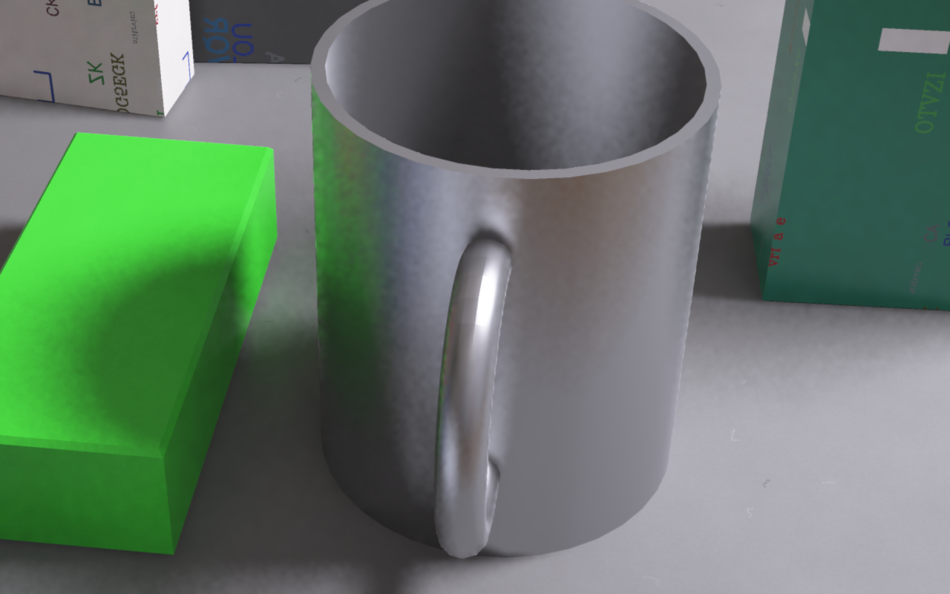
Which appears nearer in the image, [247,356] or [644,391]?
[644,391]

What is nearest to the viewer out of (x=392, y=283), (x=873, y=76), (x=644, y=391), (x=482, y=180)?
(x=482, y=180)

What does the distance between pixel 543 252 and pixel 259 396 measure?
117mm

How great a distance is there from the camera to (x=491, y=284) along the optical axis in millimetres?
304

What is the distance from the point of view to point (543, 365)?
0.336m

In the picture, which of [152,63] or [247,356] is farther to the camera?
[152,63]

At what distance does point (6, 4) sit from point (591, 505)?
251mm

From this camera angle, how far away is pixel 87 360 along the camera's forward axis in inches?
14.53

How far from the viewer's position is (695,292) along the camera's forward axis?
0.449 metres

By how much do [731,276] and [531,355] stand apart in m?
0.136

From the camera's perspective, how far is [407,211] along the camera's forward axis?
31.9cm

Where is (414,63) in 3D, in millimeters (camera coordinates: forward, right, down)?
(378, -14, -53)

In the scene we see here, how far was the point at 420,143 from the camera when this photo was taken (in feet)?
1.286

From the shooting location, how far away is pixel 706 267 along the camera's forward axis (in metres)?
0.459

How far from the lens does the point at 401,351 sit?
0.341 m

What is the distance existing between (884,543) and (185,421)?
159 mm

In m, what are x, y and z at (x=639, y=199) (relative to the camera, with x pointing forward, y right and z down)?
(0.319, 0.032, -0.019)
